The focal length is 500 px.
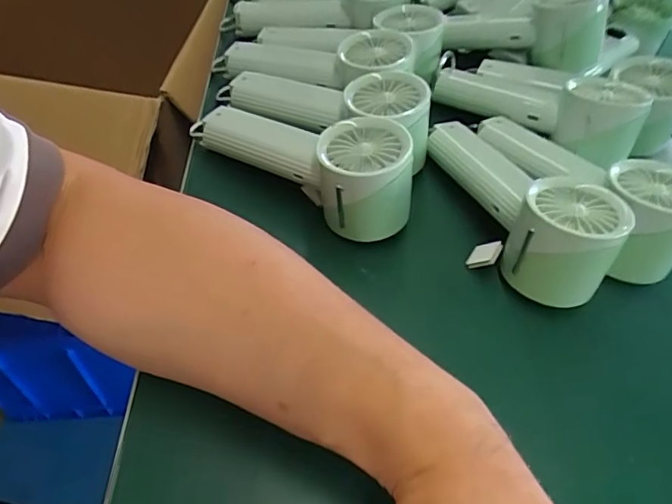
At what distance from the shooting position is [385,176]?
30.1 cm

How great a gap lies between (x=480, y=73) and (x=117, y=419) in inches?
37.89

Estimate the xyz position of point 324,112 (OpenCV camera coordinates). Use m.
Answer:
(-0.009, -0.108, 0.382)

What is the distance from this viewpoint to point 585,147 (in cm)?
37.4

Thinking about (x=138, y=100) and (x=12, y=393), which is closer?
(x=138, y=100)

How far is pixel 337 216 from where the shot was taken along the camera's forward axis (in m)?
0.337

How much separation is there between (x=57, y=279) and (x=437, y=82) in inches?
13.20

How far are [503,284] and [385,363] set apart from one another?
0.165 metres

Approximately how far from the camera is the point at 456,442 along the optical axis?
0.609 feet

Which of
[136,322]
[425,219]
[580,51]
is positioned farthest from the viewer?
[580,51]

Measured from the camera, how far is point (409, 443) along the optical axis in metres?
0.186

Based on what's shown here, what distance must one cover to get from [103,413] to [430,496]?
3.321 feet

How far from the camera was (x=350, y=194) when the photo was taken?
312 millimetres

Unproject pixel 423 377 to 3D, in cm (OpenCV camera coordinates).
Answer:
(3.6, 5.2, 20.5)

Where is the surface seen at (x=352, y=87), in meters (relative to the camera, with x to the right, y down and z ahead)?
(0.012, -0.119, 0.358)

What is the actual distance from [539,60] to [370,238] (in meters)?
0.261

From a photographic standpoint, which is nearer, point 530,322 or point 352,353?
point 352,353

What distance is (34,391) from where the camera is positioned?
896mm

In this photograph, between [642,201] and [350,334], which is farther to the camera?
[642,201]

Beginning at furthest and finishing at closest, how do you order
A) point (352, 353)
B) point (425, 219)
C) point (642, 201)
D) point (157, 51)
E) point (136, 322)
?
point (157, 51)
point (425, 219)
point (642, 201)
point (136, 322)
point (352, 353)

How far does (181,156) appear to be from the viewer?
512mm

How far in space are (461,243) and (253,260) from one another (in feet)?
0.576

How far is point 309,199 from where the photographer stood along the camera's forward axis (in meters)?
0.369
